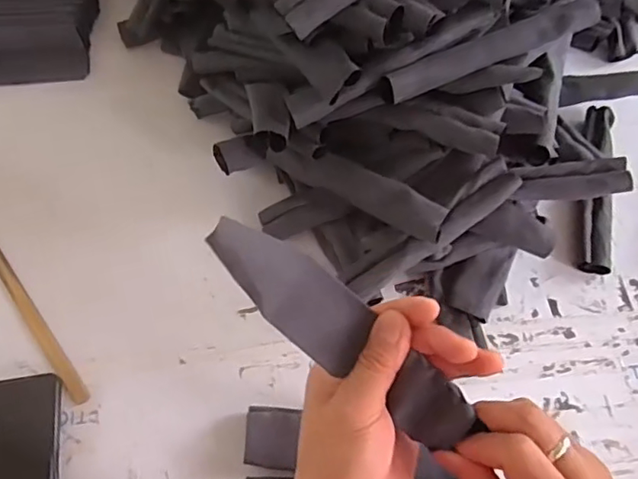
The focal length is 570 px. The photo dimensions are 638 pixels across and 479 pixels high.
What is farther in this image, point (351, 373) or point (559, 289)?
point (559, 289)

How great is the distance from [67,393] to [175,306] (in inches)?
4.89

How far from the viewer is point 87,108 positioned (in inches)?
25.18

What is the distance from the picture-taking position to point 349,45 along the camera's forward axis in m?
0.474

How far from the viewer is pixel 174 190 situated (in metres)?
0.600

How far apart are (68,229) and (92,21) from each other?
28.6cm

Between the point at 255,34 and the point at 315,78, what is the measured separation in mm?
121

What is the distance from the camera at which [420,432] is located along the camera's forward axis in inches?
12.46

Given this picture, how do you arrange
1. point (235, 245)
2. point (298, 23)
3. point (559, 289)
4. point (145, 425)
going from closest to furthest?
point (235, 245) → point (298, 23) → point (145, 425) → point (559, 289)

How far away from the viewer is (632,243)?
1.890ft

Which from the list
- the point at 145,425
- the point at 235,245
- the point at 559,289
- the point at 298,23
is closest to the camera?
the point at 235,245

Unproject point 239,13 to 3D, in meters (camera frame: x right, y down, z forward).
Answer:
(-0.079, -0.224, 0.556)

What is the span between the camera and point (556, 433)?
296 mm

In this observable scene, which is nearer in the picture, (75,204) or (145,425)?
(145,425)

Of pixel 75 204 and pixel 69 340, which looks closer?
pixel 69 340

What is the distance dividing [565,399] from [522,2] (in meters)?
0.410

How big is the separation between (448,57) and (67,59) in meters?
0.448

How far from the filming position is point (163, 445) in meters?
0.487

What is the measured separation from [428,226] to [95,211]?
34.8cm

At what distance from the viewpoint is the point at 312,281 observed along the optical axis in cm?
31.3

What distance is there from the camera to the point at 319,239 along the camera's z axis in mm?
565

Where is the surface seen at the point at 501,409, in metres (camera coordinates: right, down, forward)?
(0.097, 0.091, 0.307)

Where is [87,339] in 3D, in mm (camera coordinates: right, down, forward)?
(-221, 96, 526)
